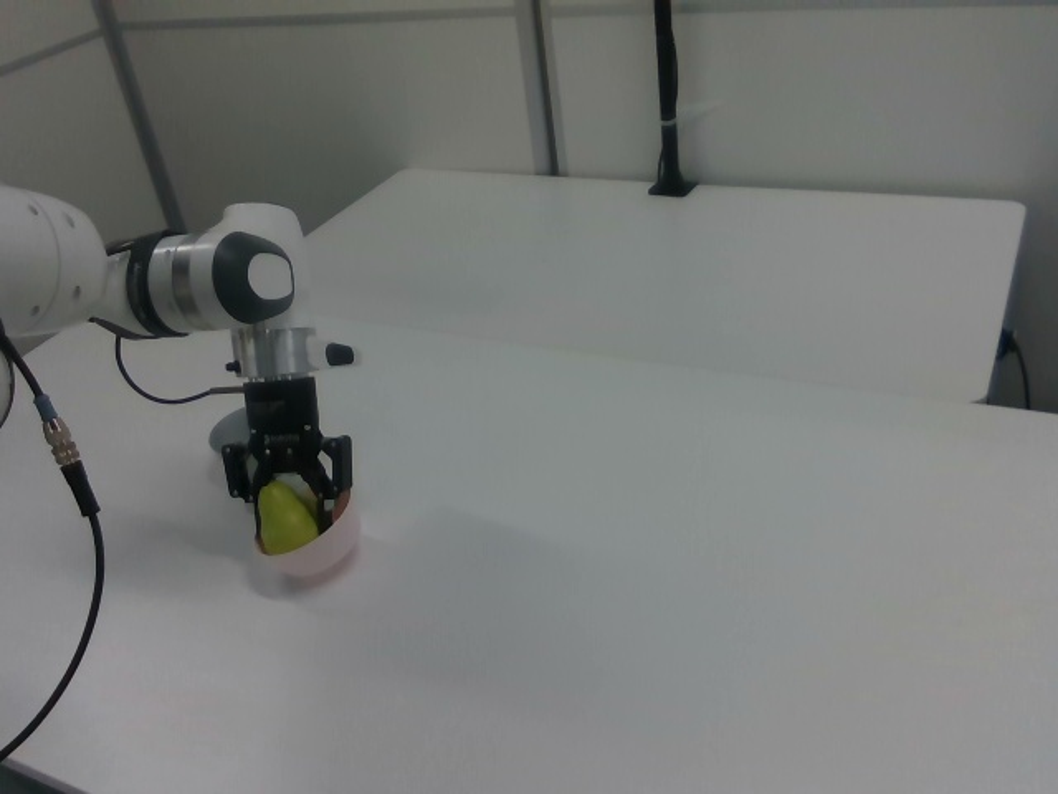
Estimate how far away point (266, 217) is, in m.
1.026
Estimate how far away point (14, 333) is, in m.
0.738
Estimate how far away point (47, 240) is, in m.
0.717
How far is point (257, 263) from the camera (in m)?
0.965
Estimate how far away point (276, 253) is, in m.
0.993
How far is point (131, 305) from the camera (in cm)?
96.9
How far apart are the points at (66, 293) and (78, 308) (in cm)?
2.2
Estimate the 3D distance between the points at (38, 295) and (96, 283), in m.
0.053
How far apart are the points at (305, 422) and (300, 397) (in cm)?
2.7
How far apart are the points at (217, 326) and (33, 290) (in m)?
0.270
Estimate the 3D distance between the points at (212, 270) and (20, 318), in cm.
23.6
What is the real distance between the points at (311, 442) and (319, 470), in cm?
3.7
